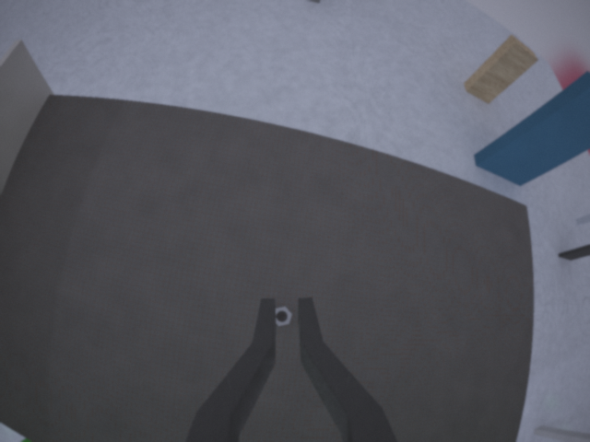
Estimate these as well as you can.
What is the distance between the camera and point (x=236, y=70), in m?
About 1.529m
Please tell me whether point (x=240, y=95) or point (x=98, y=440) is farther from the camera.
Point (x=240, y=95)
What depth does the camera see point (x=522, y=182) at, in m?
About 1.777m
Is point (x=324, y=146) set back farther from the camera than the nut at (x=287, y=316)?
Yes
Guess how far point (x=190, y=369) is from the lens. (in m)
About 0.355m
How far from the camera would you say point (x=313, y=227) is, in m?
About 0.457m
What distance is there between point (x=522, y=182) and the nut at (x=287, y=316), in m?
About 2.318m
